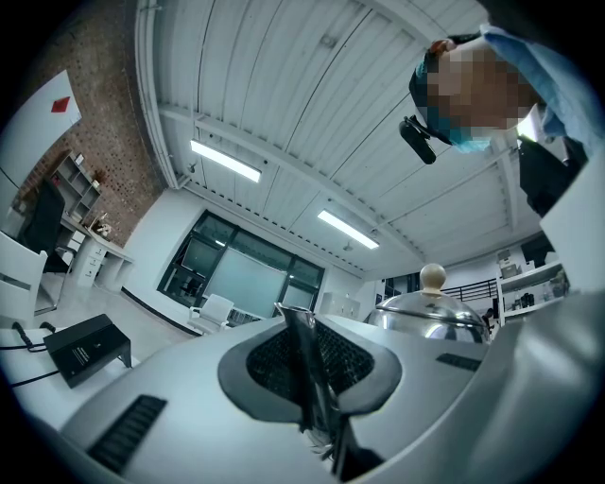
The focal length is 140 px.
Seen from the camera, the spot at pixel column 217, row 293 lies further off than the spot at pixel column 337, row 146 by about 4 feet.
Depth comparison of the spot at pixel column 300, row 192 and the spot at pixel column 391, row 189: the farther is the spot at pixel column 300, row 192.
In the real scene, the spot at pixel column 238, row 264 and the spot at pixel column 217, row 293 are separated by 3 feet, point to point.
